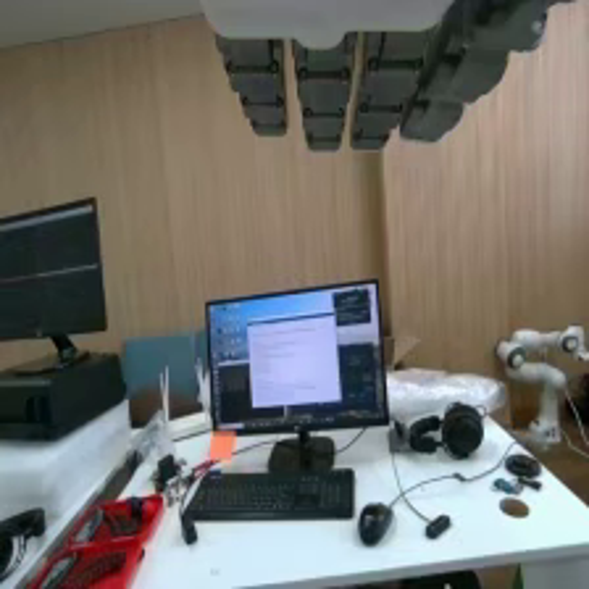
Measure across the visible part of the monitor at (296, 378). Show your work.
True span: about 52.2 cm
Edges: (212, 386), (382, 371)
Apparent span = sqrt((382 - 212)^2 + (386 - 371)^2) = 171 px
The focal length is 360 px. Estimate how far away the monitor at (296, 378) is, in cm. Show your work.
Depth = focal length * true span / apparent span = 360 * 52.2 / 171 = 109.9 cm
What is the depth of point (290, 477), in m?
1.01
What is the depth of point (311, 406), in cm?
107.8
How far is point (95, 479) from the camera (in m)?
1.14
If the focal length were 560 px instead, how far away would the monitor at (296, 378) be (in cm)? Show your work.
Depth = focal length * true span / apparent span = 560 * 52.2 / 171 = 170.9 cm
